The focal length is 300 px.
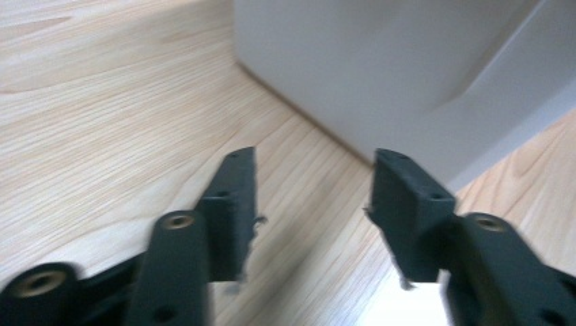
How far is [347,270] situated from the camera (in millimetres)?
129

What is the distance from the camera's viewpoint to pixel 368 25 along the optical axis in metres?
0.12

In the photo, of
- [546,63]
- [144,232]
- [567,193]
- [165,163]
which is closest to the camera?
[546,63]

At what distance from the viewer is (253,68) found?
0.19 metres

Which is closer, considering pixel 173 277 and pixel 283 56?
pixel 173 277

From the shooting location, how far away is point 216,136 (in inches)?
6.28

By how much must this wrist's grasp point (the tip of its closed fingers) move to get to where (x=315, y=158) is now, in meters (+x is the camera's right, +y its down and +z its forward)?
(0.006, -0.010, 0.049)

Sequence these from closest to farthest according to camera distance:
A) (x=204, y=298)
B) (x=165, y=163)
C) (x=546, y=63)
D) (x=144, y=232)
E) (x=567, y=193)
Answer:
(x=204, y=298), (x=546, y=63), (x=144, y=232), (x=165, y=163), (x=567, y=193)

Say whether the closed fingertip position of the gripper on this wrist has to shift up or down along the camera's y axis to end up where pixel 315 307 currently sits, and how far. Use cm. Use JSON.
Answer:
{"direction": "down", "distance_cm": 5.0}

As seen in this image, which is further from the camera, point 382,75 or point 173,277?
point 382,75

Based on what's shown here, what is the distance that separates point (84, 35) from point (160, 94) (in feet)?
0.24

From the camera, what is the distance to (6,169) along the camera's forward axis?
0.13 m

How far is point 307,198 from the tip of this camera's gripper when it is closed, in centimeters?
3.4

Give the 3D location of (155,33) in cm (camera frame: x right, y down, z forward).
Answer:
(-9.2, -9.0, 20.3)

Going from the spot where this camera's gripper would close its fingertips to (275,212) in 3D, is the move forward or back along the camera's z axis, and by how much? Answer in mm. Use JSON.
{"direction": "forward", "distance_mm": 26}

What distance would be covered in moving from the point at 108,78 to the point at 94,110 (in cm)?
2.7

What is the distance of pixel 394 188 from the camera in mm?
88

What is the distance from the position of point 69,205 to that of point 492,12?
6.79 inches

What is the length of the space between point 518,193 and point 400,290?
10.5 centimetres

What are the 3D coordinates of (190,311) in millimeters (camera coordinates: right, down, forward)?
(-16, 24, 48)

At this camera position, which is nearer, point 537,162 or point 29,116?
point 29,116

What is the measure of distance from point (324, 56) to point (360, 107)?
3.1 cm

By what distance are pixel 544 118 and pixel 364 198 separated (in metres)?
0.08

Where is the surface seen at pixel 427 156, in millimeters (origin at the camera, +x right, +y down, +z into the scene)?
(58, -3, 123)

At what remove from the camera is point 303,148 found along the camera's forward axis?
0.17 meters

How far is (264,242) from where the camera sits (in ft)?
0.43

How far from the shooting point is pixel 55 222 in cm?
12.0
